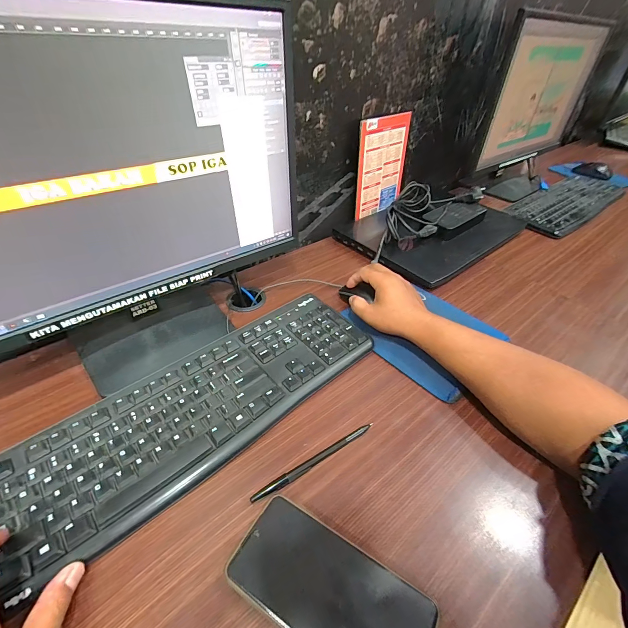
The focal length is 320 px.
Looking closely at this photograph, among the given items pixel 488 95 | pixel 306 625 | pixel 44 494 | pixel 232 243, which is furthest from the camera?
pixel 488 95

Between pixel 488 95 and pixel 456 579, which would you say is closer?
pixel 456 579

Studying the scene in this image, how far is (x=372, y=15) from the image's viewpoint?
0.541m

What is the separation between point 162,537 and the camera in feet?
0.936

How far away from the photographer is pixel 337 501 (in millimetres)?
306

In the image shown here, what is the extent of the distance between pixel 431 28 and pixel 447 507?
808mm

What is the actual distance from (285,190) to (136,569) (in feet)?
1.530

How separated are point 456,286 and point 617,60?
1.417m

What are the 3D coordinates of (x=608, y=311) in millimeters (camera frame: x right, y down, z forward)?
(526, -3, 551)

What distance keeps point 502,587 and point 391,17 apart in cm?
79.8

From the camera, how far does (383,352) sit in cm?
45.4

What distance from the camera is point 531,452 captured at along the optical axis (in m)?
0.340

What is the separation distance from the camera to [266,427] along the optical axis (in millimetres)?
356

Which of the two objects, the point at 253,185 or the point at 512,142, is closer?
the point at 253,185

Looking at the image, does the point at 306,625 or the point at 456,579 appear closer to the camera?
the point at 306,625

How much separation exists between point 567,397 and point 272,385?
12.57 inches

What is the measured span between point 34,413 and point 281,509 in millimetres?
331

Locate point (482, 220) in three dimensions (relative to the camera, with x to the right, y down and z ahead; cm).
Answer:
(36.7, -20.3, 69.3)

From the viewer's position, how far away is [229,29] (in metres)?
0.342

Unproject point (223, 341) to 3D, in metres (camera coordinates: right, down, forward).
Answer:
(-0.124, 0.039, 0.442)

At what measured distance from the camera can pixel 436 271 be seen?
58.9cm

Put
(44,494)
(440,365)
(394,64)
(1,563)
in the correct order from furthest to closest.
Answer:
(394,64), (440,365), (44,494), (1,563)

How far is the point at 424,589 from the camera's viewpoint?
0.837 feet
